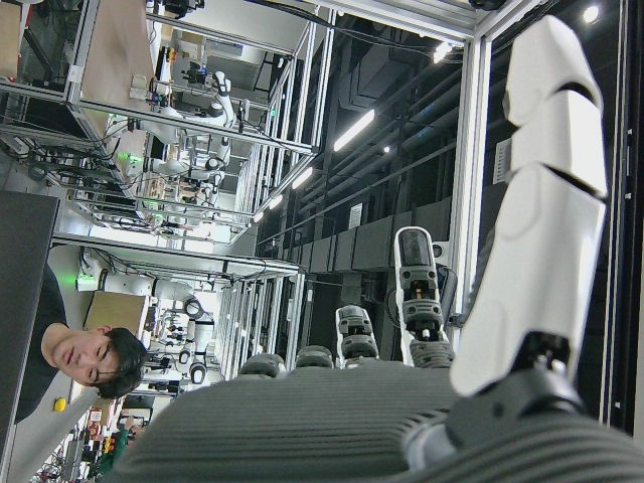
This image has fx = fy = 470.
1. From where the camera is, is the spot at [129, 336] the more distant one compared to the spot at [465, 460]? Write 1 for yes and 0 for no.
1
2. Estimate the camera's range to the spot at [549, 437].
13.5 cm
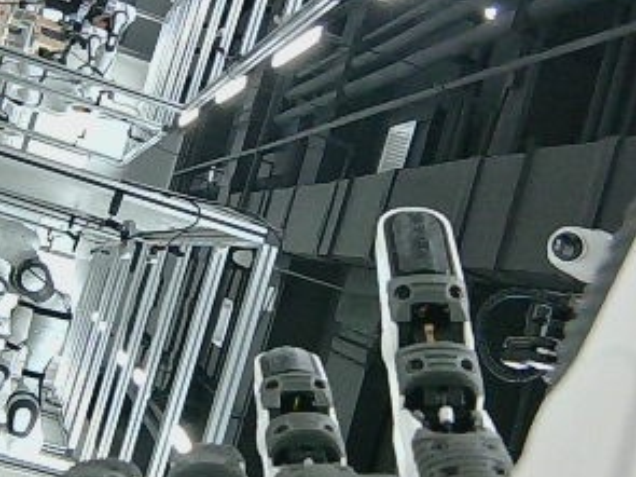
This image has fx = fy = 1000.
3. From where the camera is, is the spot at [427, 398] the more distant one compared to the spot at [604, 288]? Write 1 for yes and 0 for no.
1
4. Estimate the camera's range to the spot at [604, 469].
10.2 cm
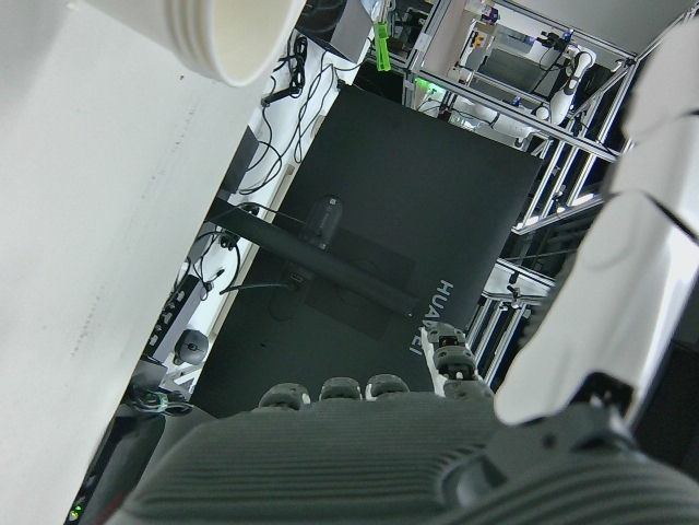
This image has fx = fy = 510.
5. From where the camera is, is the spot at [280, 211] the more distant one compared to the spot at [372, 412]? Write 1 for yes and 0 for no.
1
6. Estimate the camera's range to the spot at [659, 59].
18.4 cm
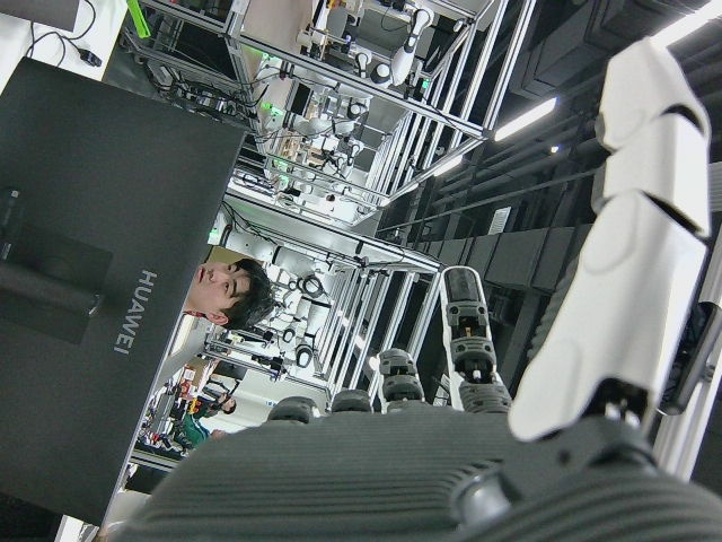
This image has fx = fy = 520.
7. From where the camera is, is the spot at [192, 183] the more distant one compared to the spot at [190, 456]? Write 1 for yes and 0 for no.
1
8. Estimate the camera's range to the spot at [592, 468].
8.7 cm
